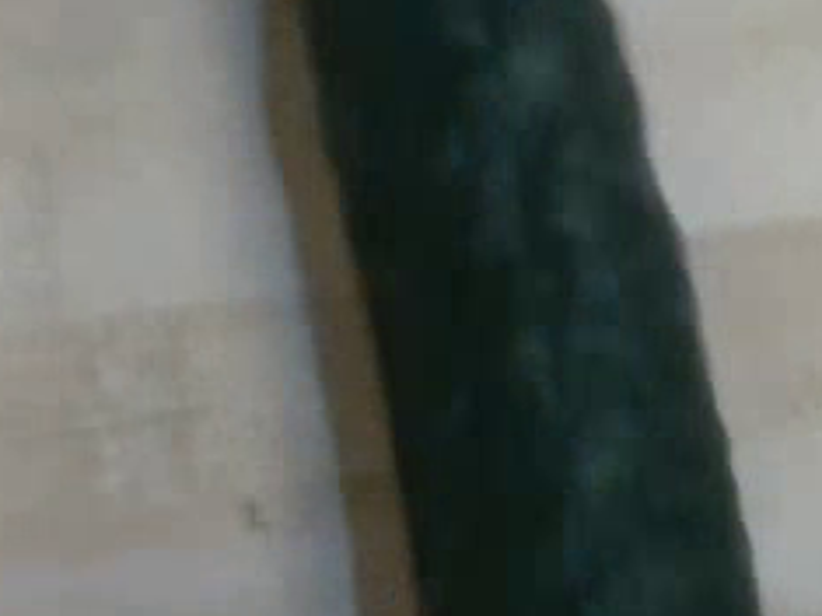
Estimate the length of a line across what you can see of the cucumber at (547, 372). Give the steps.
Actual span ≈ 3.1 cm
Opposite edges: (388, 409), (698, 337)
Apparent span = √((698 − 388)² + (409 − 337)²) = 318 px
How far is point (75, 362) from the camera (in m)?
0.244
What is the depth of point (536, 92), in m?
0.211
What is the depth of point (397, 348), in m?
0.214
